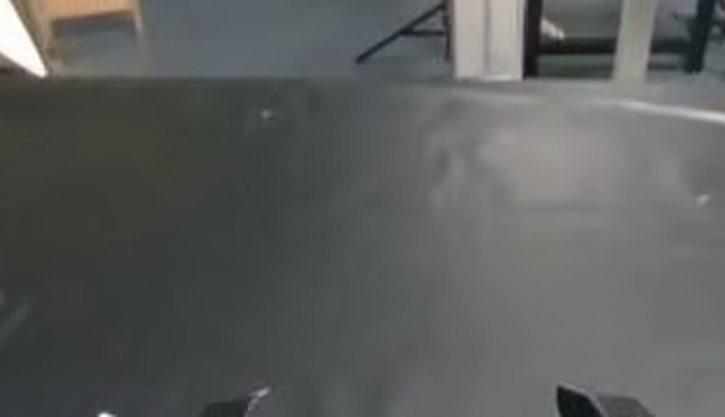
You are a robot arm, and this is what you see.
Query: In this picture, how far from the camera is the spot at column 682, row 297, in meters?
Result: I'd say 0.363 meters.
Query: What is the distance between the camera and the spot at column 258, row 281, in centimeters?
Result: Approximately 39.2 centimeters.
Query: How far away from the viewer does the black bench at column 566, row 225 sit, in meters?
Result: I'd say 0.414 meters.
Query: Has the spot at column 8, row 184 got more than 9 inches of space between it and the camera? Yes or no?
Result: yes
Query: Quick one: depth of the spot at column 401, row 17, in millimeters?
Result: The camera is 2764 millimeters from the spot at column 401, row 17.
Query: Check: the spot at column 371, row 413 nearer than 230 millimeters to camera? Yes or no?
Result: no
